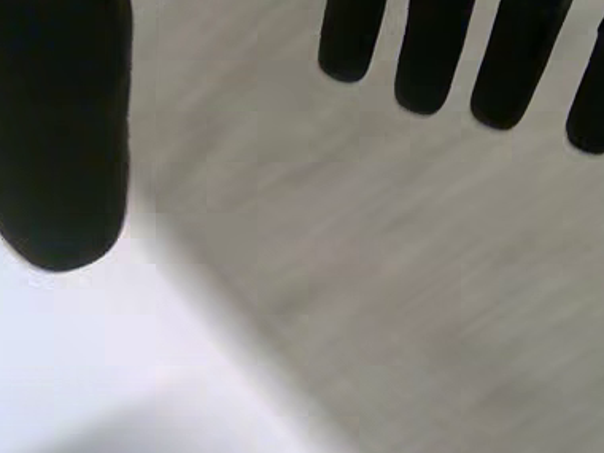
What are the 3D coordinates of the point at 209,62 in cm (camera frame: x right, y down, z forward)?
(-8.6, -15.4, 59.9)

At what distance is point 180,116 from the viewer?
0.612 meters

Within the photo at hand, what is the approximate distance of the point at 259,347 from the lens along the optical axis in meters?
0.597

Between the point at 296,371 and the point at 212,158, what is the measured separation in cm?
21.6

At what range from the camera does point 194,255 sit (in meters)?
0.614

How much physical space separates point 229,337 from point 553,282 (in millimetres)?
301

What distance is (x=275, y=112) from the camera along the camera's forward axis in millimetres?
578

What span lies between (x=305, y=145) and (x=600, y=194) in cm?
25.4

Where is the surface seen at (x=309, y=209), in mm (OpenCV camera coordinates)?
(8, -16, 572)

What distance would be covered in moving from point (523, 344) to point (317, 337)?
0.185 meters

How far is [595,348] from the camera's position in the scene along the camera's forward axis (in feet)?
1.592

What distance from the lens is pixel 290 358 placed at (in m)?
0.590

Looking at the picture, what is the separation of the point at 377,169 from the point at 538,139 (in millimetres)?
137

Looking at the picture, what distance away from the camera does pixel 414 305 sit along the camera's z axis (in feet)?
1.789

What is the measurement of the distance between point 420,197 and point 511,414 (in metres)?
0.199

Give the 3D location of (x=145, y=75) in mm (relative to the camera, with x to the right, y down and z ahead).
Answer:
(-151, -147, 623)

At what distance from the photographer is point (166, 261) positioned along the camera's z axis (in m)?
0.623

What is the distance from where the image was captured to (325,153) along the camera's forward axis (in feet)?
1.851
